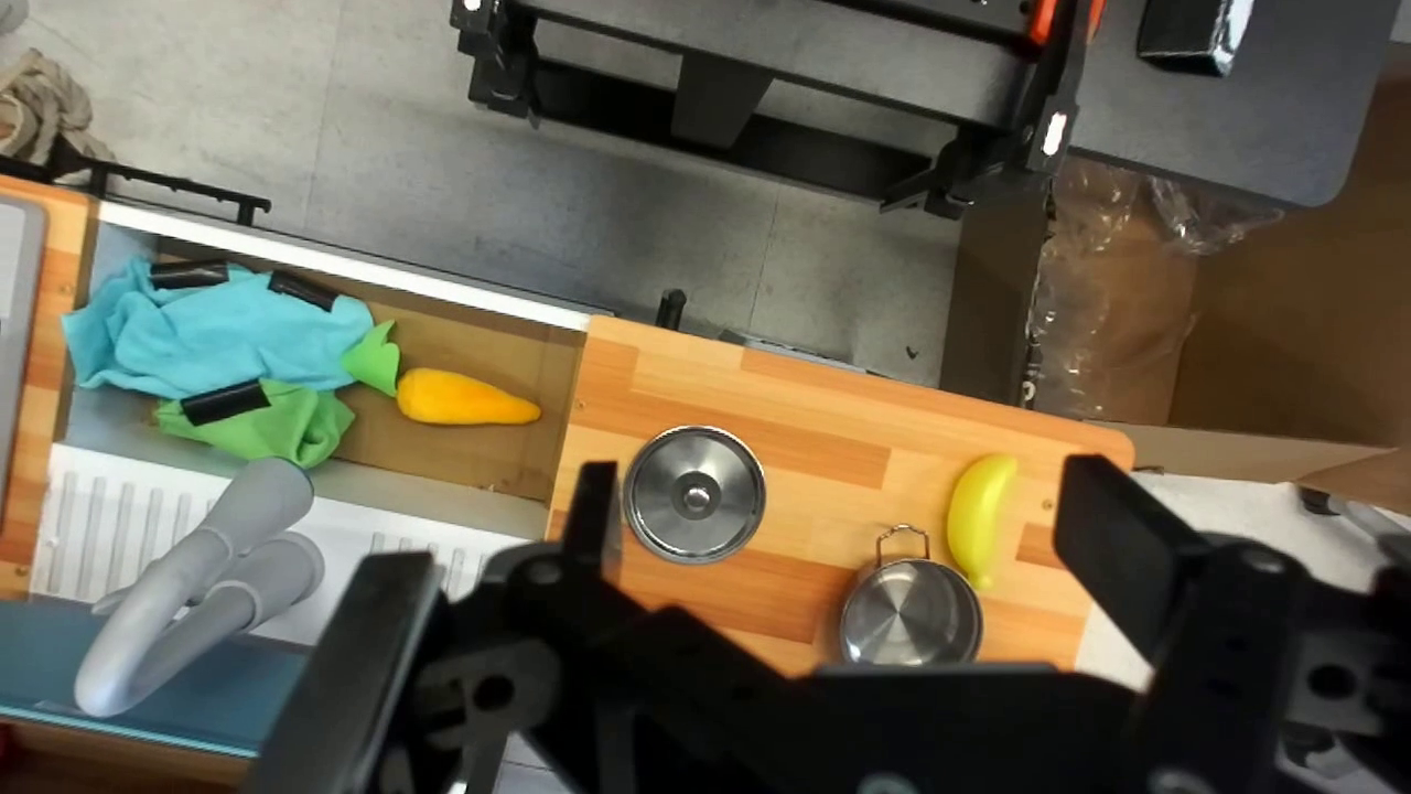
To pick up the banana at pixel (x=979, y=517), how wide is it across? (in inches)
My estimate is 1.5 in.
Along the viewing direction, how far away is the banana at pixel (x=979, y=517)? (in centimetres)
Maybe 57.9 cm.
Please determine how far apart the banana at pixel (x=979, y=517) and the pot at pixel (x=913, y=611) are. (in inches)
About 3.5 in apart.
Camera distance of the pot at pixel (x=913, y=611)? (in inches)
Its depth is about 23.9 in.
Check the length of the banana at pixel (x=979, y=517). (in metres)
My estimate is 0.090 m.
